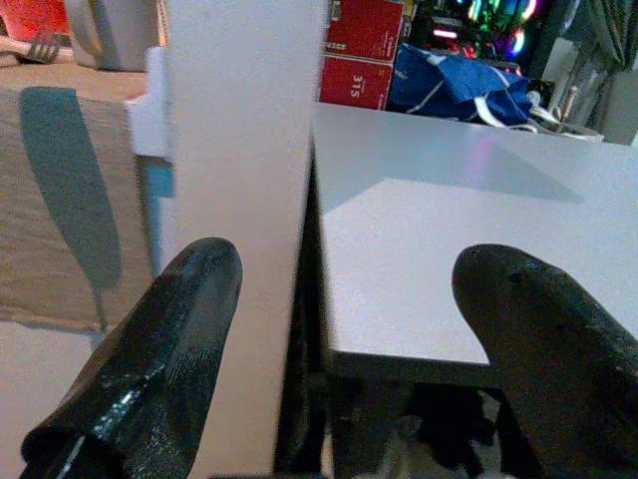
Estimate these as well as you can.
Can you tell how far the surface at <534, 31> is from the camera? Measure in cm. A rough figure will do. 111 centimetres or so.
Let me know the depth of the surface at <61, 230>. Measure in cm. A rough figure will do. About 29 centimetres from the camera.
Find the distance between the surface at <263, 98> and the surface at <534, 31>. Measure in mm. 1169 millimetres or so.
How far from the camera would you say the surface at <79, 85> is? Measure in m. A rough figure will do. The surface at <79, 85> sits about 0.26 metres away.
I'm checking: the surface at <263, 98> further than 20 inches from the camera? no
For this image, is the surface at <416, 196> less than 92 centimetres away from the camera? yes
